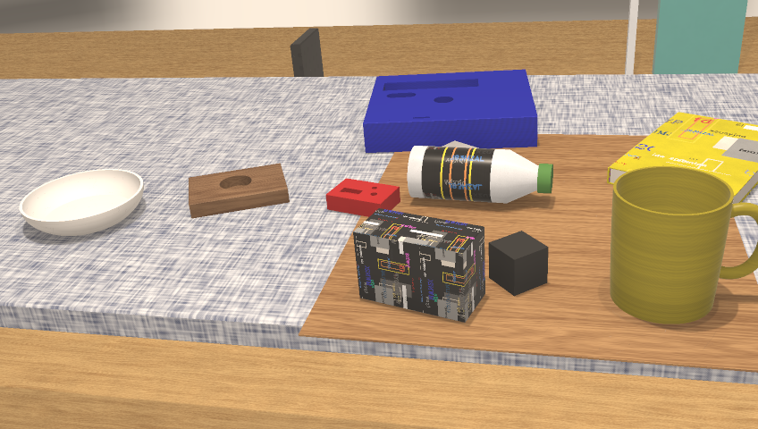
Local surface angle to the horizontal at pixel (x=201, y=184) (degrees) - 0°
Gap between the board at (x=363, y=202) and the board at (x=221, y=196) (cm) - 5cm
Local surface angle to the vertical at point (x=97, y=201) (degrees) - 90°
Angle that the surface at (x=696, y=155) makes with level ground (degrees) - 0°
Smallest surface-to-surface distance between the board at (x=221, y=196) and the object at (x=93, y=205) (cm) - 5cm
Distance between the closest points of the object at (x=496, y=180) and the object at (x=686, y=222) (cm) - 13cm
